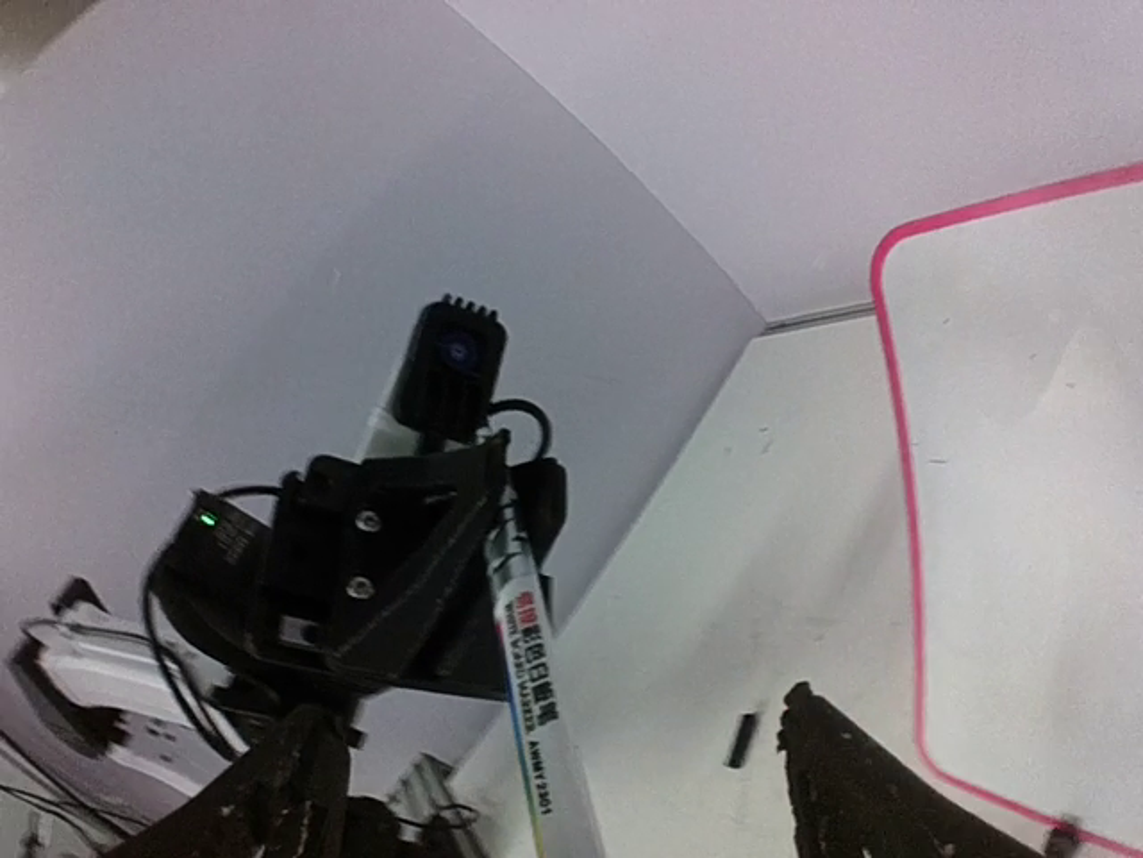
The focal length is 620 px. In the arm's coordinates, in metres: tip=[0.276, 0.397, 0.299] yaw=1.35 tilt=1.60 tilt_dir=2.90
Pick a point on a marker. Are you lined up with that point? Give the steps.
Marker: at (527, 664)
Going straight down, the gripper lands: below the picture
Error right in the picture ≈ -0.008 m
Error up in the picture ≈ 0.021 m
Picture right, in the arm's axes = (cos(yaw), sin(yaw)) = (cos(1.35), sin(1.35)) = (0.219, 0.976)
Picture up, in the arm's axes = (-sin(yaw), cos(yaw)) = (-0.976, 0.219)
Move = error right · picture right + error up · picture up = -0.008 · (0.219, 0.976) + 0.021 · (-0.976, 0.219) = (-0.022, -0.003) m
Goal = tip + move = (0.276, 0.397) + (-0.022, -0.003) = (0.254, 0.394) m
Length of the move = √((-0.022)² + (-0.003)²) = 0.022 m
Lined up (within 0.02 m)? 0.022 ≥ 0.02, so no
